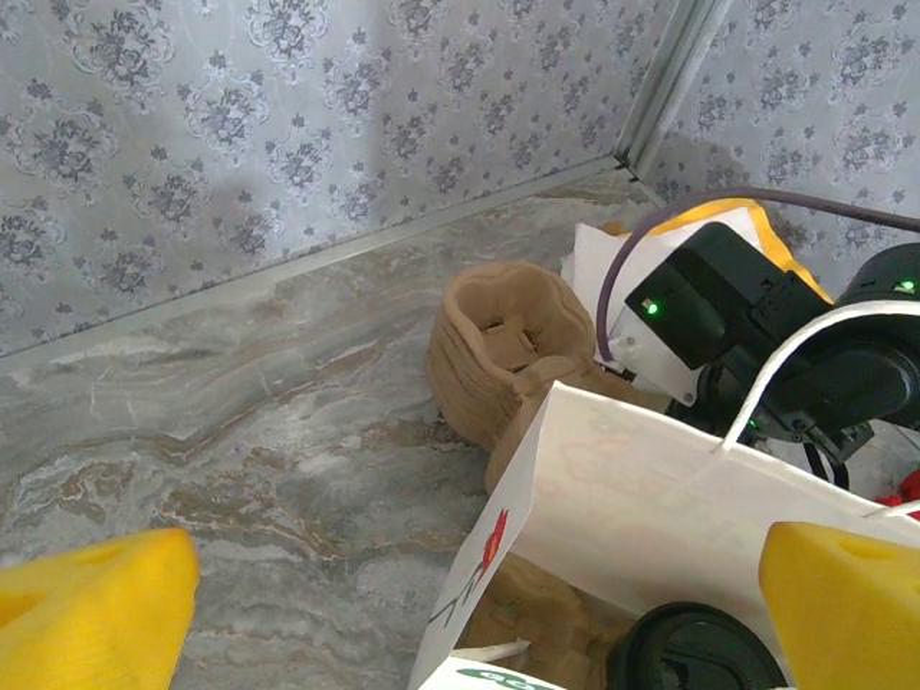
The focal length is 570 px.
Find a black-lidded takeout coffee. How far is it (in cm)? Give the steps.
Pixel: (699, 653)
Edge pixels: (615, 646), (765, 646)
Size in pixels = 765 − 615 = 150 px
Physical size ≈ 7.9 cm
Distance = focal length × physical size ÷ size in pixels = 570 × 7.9 ÷ 150 = 30.0 cm
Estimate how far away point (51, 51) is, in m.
0.35
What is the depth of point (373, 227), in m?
0.65
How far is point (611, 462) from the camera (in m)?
0.26
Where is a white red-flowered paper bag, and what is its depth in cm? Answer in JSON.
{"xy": [633, 496], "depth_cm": 27.8}
